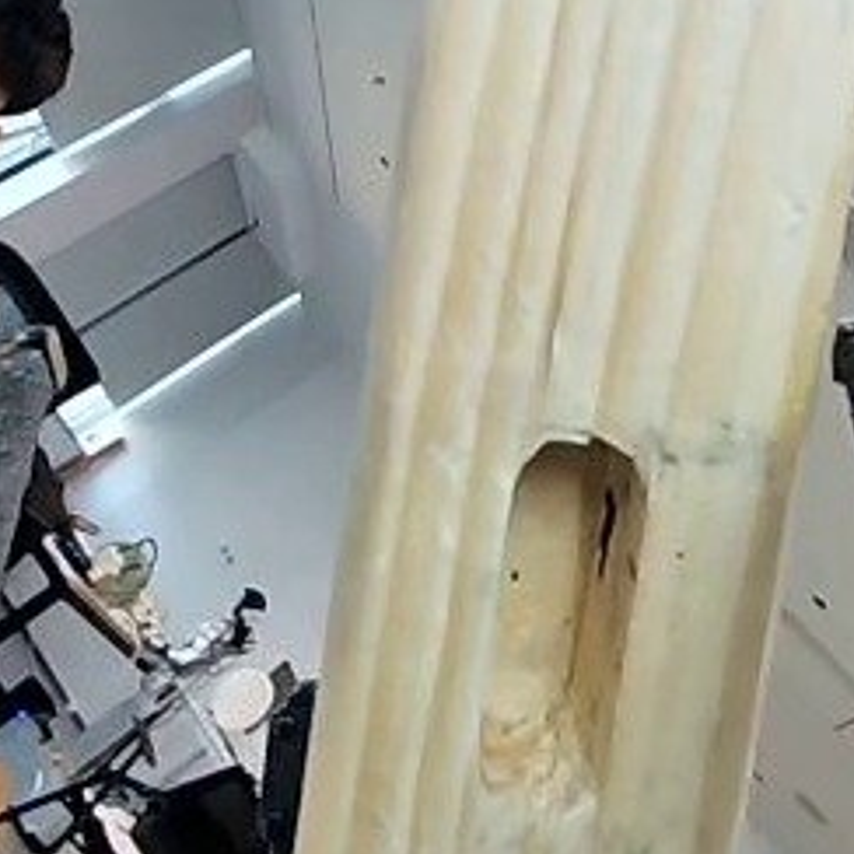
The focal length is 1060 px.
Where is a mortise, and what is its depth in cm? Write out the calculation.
Pixel: (575, 505)
Edge pixels: (541, 788), (584, 444)
Size in the image = sqrt((584 - 541)^2 + (788 - 444)^2) = 347 px
Actual size: about 2.9 cm
Depth = focal length * actual size / size in the image = 1060 * 2.9 / 347 = 8.9 cm
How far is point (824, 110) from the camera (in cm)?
8.3
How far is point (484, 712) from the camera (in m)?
0.09
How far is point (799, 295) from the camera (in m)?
0.08
